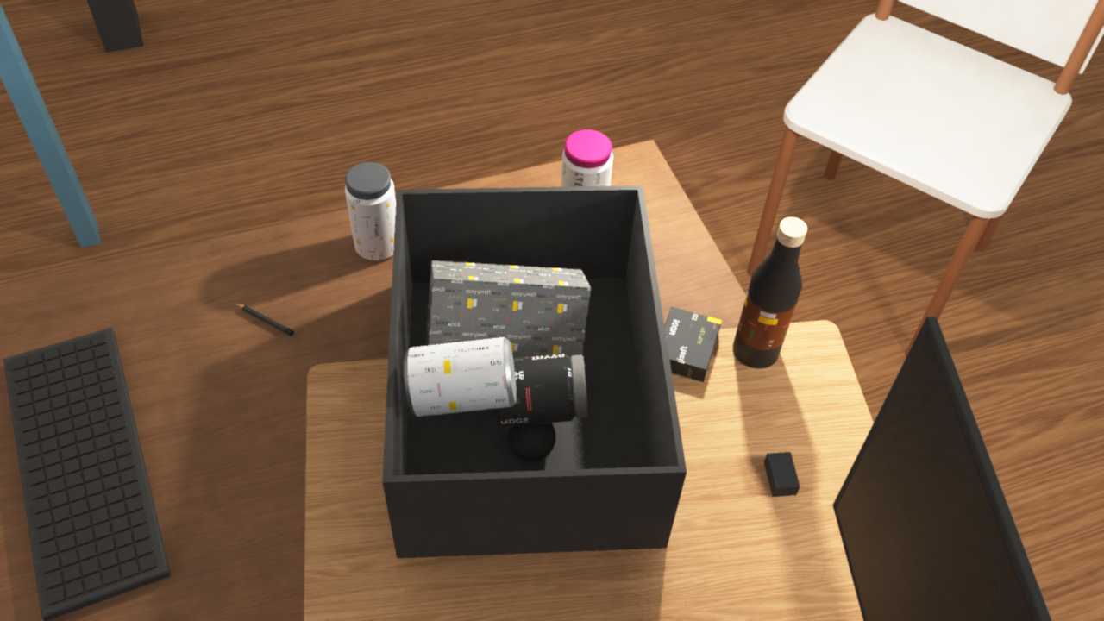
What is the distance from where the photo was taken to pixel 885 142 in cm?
196.0

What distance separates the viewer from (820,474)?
1.252 m

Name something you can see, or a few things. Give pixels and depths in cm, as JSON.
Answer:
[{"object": "pencil", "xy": [266, 319], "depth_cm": 136.0}, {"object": "block", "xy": [781, 474], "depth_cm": 122.6}]

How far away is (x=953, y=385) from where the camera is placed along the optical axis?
0.813 m

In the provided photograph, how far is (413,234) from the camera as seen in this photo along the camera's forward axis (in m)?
1.337

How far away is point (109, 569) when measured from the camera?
44.65 inches

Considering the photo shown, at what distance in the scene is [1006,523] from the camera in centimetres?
74.0

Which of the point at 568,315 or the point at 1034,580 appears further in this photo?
the point at 568,315

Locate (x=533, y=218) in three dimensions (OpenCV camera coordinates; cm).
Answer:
(-2.3, -11.5, 132.7)

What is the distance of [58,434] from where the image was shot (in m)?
1.238

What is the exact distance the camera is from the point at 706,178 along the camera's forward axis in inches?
100.05

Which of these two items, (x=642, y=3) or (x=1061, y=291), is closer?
(x=1061, y=291)

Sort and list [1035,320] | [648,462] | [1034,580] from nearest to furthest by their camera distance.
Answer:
[1034,580], [648,462], [1035,320]

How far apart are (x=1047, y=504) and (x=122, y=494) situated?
1658 mm

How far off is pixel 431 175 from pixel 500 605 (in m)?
1.537

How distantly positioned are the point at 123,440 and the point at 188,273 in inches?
10.58

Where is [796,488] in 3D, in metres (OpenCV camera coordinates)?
(0.281, 0.205, 1.221)

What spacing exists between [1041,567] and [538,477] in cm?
131.1
